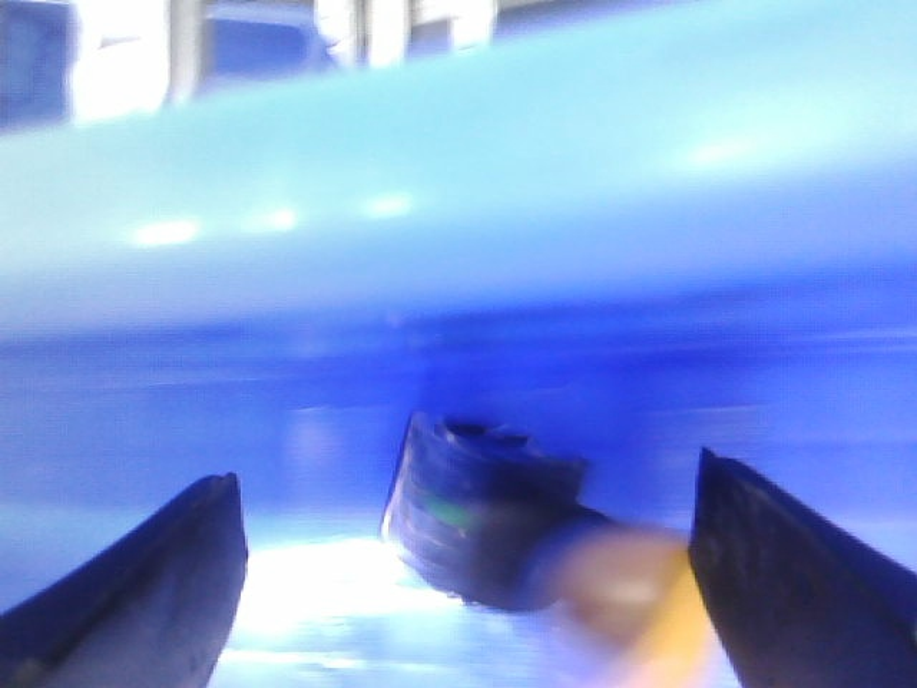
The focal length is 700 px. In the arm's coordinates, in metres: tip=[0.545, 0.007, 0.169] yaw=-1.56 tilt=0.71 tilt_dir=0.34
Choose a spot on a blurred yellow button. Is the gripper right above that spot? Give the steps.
Blurred yellow button: at (671, 631)
Spot straight below the gripper: (532, 529)
Gap right in the picture: about 0.028 m
Gap up in the picture: about -0.021 m
Picture right, in the arm's axes = (cos(yaw), sin(yaw)) = (cos(-1.56), sin(-1.56)) = (0.011, -1.000)
Picture up, in the arm's axes = (-sin(yaw), cos(yaw)) = (1.000, 0.011)
Move = gap right * picture right + gap up * picture up = 0.028 * (0.011, -1.000) + (-0.021) * (1.000, 0.011) = (-0.021, -0.028) m
Goal = tip + move = (0.545, 0.007) + (-0.021, -0.028) = (0.524, -0.021) m
Distance to move = sqrt((-0.021)^2 + (-0.028)^2) = 0.035 m
Lined up (within 0.02 m)? 0.035 >= 0.02, so no
